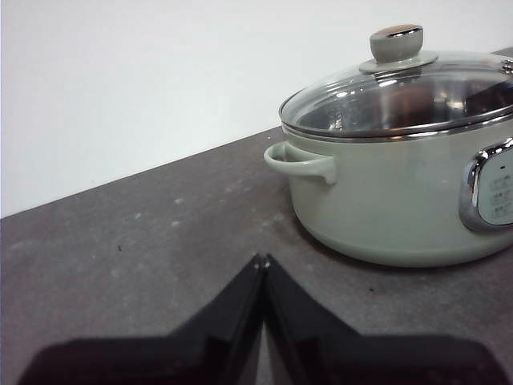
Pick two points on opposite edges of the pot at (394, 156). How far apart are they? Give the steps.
Real size ≈ 20.9 cm
Edge pixels: (388, 28), (388, 264)
Size in pixels = 264 - 28 = 236 px
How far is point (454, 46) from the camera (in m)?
0.918
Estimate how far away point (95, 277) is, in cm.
43.4
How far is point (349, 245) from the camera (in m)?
0.327
